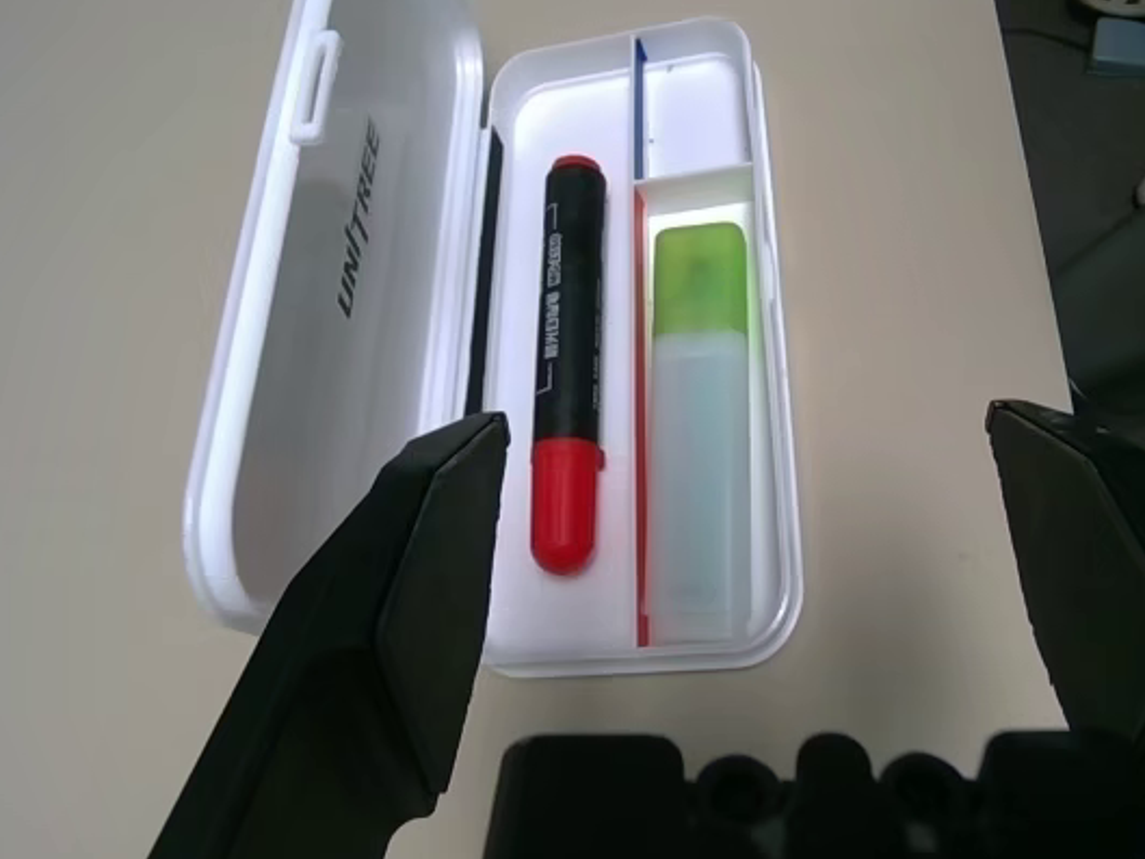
**Checking: how far is the red marker at (x=568, y=457) from my camera right now? Use inches. Round it.**
9 inches

**need width of the green cap
Use inches. Round it.**
1 inch

**Does the red marker at (x=568, y=457) have a width larger than 1.5 inches? Answer yes or no.**
No

